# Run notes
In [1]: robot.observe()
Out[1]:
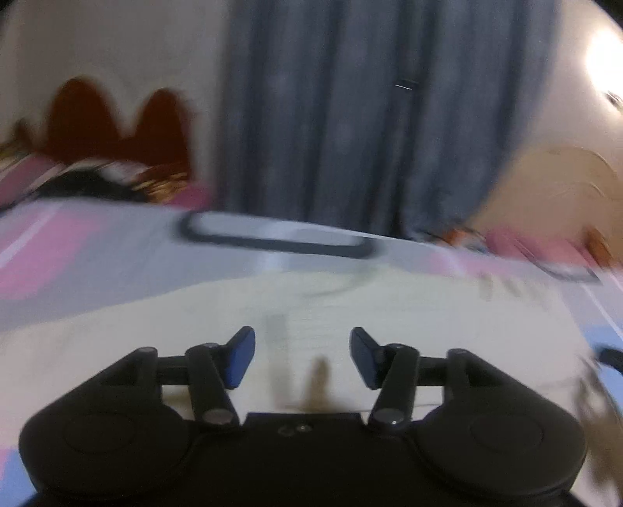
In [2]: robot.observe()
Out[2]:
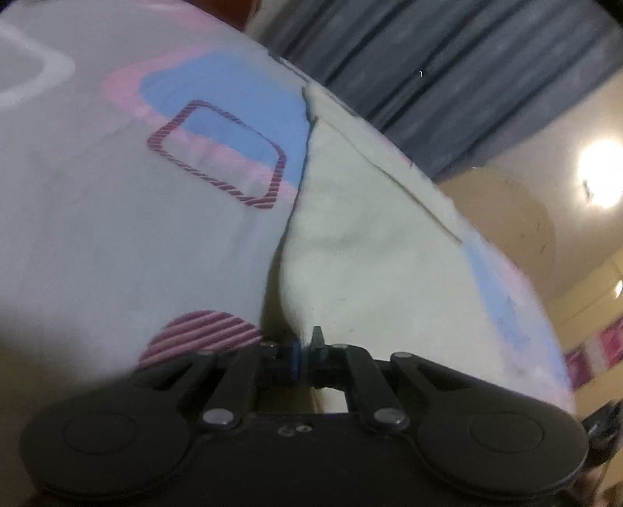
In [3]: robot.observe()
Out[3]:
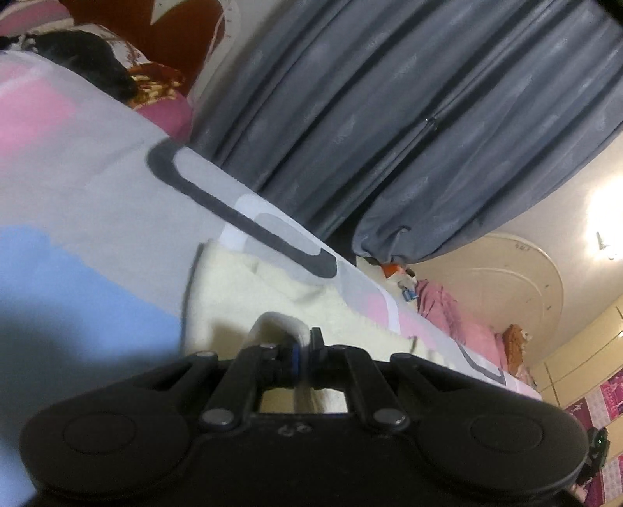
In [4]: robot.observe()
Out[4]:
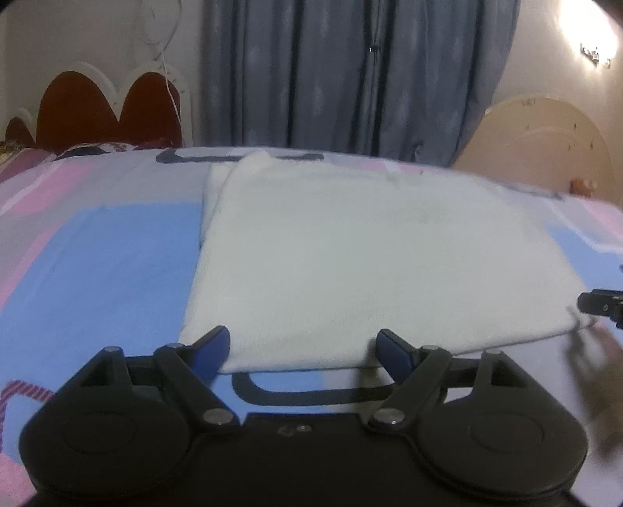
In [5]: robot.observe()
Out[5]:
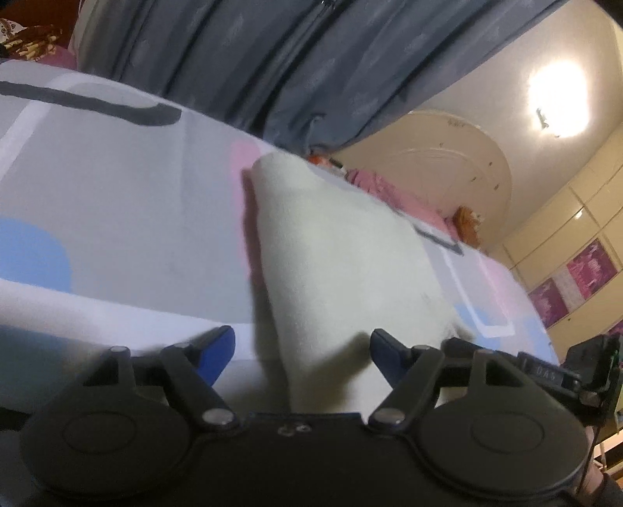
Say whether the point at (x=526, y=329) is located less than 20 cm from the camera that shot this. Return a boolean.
false
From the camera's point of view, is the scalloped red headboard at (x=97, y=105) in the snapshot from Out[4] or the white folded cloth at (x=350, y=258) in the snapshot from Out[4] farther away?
the scalloped red headboard
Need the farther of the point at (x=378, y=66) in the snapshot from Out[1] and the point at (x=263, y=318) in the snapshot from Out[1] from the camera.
the point at (x=378, y=66) in the snapshot from Out[1]
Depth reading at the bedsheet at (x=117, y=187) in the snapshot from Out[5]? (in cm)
approximately 11.8 cm
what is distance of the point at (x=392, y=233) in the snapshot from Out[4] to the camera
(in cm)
approximately 21.3 cm
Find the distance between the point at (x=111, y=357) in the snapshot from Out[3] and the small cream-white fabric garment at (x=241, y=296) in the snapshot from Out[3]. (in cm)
approximately 10.8 cm
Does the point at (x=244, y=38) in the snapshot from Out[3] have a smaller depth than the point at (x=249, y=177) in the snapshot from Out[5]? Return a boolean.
false
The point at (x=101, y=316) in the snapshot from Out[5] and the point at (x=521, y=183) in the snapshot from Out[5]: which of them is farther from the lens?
the point at (x=521, y=183) in the snapshot from Out[5]
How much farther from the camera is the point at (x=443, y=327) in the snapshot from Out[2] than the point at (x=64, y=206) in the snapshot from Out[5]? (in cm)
14.9 cm
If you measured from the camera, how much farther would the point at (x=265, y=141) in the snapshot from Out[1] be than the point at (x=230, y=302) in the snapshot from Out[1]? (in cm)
approximately 76.8 cm
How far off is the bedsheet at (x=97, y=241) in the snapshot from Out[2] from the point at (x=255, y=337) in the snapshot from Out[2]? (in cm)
approximately 8.0 cm
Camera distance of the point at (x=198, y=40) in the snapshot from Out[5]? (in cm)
approximately 68.4 cm
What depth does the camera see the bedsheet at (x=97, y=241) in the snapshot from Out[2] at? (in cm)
approximately 9.6 cm
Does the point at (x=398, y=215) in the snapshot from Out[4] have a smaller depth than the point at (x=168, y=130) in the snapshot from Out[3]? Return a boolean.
true
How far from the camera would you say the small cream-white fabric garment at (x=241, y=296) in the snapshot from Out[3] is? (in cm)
approximately 21.4 cm
